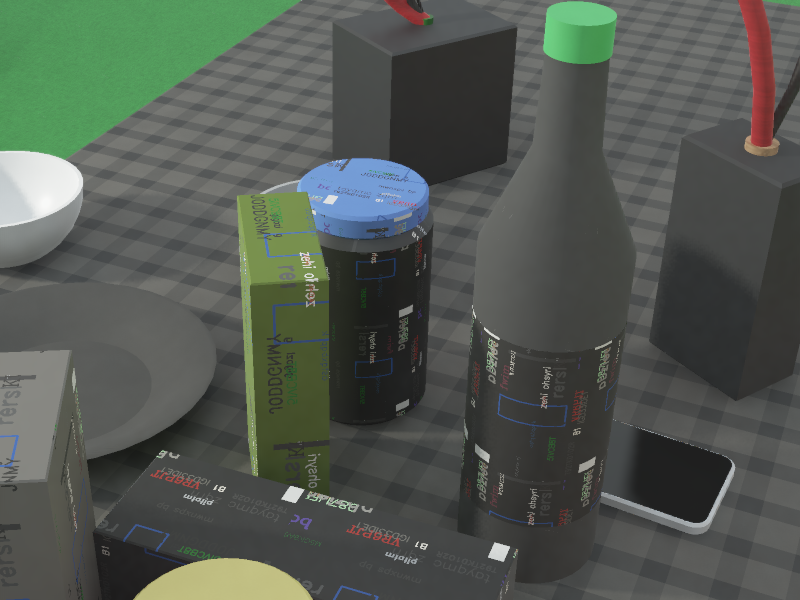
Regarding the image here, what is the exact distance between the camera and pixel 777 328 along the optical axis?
801 millimetres

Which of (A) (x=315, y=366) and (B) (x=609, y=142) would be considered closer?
(A) (x=315, y=366)

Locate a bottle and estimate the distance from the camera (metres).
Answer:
[549,319], 0.586 metres

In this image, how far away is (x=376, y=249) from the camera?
2.339 ft

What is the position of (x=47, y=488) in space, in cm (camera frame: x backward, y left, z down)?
(-49.6, 13.7, 7.3)

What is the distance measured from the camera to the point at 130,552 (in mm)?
605

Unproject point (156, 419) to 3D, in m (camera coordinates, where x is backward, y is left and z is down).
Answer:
(-0.761, 0.146, 0.072)

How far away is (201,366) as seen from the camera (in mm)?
799

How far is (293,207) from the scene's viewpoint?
2.188ft

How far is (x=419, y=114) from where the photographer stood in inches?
39.83

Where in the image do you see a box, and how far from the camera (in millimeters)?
(285, 339), 622 millimeters

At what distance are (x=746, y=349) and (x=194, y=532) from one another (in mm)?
373

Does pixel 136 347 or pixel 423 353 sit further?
pixel 136 347

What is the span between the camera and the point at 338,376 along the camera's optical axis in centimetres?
76.0

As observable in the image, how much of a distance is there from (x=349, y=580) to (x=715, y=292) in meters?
0.338

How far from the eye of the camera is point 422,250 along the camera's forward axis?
0.733m

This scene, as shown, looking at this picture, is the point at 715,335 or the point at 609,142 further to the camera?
the point at 609,142

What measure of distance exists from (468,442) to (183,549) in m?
0.156

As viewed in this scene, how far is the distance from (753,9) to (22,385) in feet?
1.428
